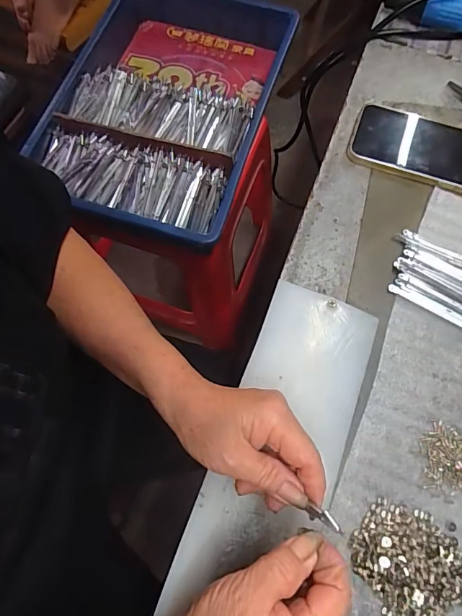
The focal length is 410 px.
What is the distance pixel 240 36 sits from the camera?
0.645 metres

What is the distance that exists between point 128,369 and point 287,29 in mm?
565

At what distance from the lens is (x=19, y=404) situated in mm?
263

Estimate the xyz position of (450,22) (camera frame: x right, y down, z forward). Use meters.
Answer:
(0.238, -0.311, 0.429)

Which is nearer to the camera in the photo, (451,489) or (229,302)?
(451,489)

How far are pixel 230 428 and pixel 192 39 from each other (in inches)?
26.13

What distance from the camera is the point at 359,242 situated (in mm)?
386

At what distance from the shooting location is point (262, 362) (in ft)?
1.120

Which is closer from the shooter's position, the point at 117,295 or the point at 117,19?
the point at 117,295

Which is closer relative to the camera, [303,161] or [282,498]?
[282,498]

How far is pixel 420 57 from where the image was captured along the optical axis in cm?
45.0

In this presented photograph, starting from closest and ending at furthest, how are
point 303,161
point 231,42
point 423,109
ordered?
point 423,109 < point 231,42 < point 303,161

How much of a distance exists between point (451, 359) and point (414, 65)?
0.333 meters

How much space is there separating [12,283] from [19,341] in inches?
1.46

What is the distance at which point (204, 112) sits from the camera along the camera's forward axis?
53.8 centimetres

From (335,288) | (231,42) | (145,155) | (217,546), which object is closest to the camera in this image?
(217,546)

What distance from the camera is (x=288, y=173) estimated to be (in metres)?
1.116

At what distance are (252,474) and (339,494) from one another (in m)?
0.098

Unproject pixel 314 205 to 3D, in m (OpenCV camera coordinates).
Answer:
(0.081, -0.100, 0.394)

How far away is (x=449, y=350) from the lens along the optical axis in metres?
0.353

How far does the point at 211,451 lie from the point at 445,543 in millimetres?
194

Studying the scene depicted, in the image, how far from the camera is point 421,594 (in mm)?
296

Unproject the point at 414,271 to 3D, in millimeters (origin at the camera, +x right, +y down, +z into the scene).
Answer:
(165, -34, 368)
